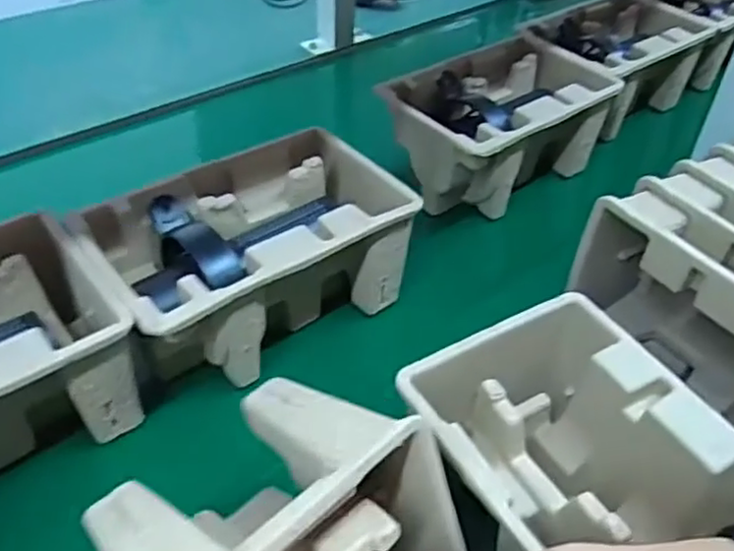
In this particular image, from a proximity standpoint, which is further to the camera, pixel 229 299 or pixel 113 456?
pixel 113 456

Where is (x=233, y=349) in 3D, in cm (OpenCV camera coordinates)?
(-9.4, 5.2, 48.4)

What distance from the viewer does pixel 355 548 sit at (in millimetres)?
290

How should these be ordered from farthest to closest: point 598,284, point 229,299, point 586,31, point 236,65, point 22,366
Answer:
point 236,65
point 586,31
point 598,284
point 229,299
point 22,366

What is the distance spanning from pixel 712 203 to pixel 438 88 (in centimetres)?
28.9

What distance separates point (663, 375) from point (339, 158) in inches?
12.51

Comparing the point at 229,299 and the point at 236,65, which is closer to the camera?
the point at 229,299

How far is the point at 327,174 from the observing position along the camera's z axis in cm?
59.6

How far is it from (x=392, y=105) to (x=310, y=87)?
0.34 metres

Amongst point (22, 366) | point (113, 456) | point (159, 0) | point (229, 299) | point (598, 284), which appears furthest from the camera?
point (159, 0)

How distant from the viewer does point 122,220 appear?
1.626 feet

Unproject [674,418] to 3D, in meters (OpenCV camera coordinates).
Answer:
(0.168, 0.078, 0.361)

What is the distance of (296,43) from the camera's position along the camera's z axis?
3.138 ft

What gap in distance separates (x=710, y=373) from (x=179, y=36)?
0.81 metres

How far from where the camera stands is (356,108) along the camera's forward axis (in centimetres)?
100.3

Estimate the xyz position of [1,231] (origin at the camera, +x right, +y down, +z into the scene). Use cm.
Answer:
(-24.3, -2.9, 46.8)

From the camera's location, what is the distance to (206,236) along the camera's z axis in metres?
0.49

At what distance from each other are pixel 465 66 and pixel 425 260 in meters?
0.21

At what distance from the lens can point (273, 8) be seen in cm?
104.2

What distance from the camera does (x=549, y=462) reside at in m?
0.43

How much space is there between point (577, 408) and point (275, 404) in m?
0.19

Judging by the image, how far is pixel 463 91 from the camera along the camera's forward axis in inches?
26.17
